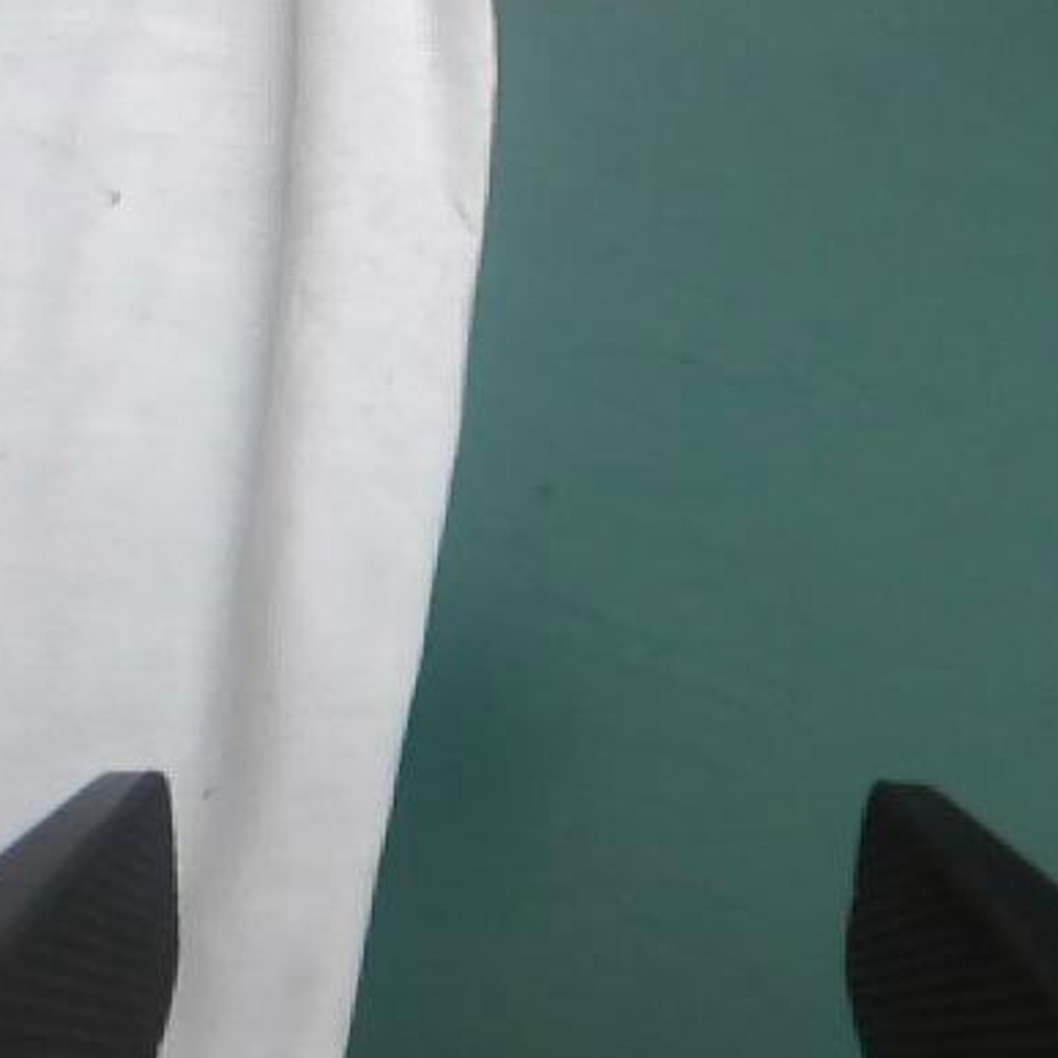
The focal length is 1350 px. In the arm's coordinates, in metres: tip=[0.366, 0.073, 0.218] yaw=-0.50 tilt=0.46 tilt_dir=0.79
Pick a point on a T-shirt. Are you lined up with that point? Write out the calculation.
T-shirt: pixel (58, 241)
Where the gripper would land: (408, 744)
Gap right in the picture ≈ -0.068 m
Gap up in the picture ≈ 0.093 m
Picture right, in the arm's axes = (cos(yaw), sin(yaw)) = (cos(-0.50), sin(-0.50)) = (0.878, -0.479)
Picture up, in the arm's axes = (-sin(yaw), cos(yaw)) = (0.479, 0.878)
Move = gap right * picture right + gap up * picture up = -0.068 * (0.878, -0.479) + 0.093 * (0.479, 0.878) = (-0.015, 0.114) m
Target = tip + move = (0.366, 0.073) + (-0.015, 0.114) = (0.351, 0.187) m
Length of the move = sqrt((-0.015)^2 + 0.114^2) = 0.115 m
Lined up (within 0.02 m)? 0.115 >= 0.02, so no
